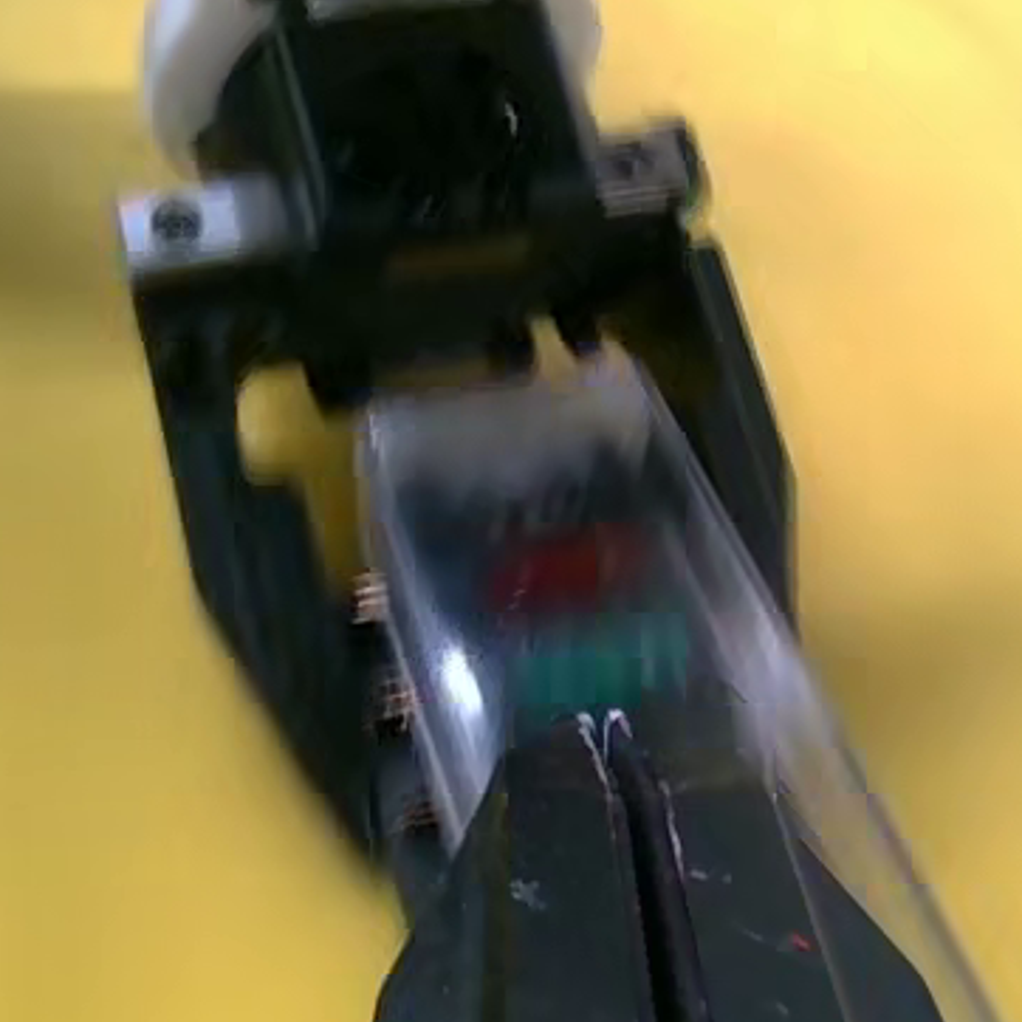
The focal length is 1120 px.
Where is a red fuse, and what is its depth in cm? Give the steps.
Pixel: (571, 571)
Edge pixels: (490, 597), (646, 549)
Size in the image = sqrt((646 - 490)^2 + (597 - 549)^2) = 163 px
Physical size: about 1.9 cm
Depth = focal length * physical size / size in the image = 1120 * 1.9 / 163 = 13.1 cm
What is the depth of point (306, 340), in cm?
14.7
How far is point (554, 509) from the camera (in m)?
0.13
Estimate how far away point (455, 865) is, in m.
0.07
